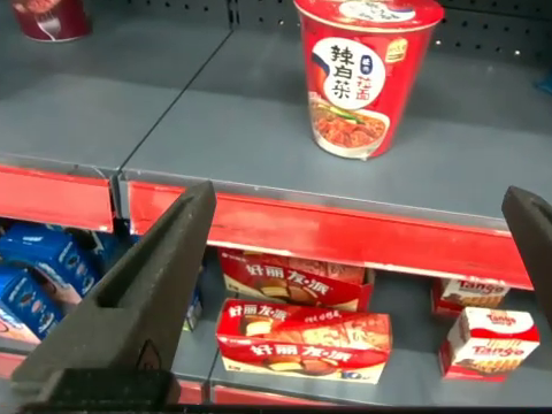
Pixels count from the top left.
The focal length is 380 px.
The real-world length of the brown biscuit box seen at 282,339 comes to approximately 24 centimeters.
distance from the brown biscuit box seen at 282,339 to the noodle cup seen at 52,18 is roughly 46 centimeters
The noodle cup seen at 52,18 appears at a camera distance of 40 centimeters.
